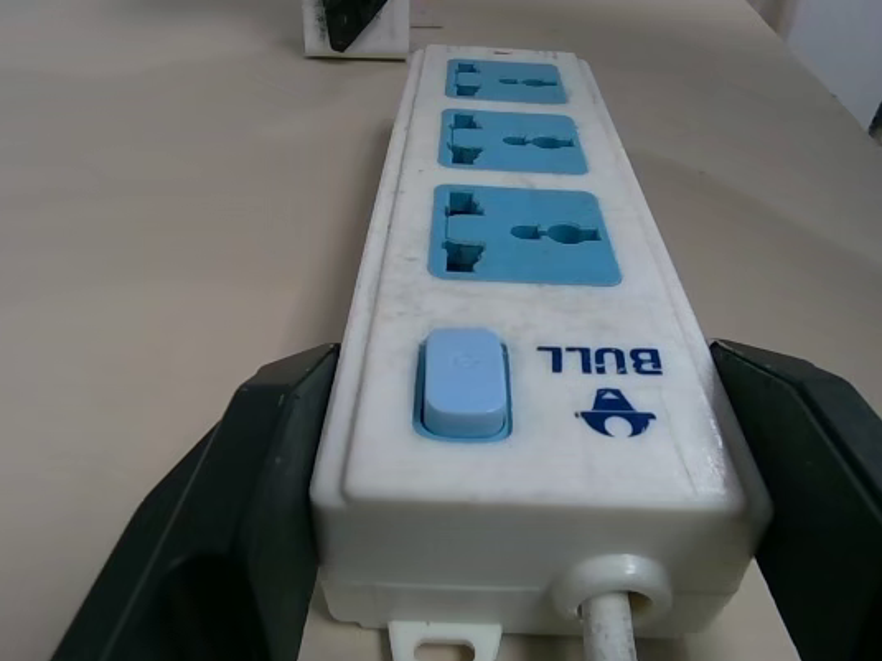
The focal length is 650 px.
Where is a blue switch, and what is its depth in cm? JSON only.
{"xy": [464, 381], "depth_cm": 8.4}
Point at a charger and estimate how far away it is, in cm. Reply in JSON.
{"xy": [312, 23], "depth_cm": 25.1}
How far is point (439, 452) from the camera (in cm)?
8.0
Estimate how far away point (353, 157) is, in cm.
20.6
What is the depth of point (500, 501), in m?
0.08
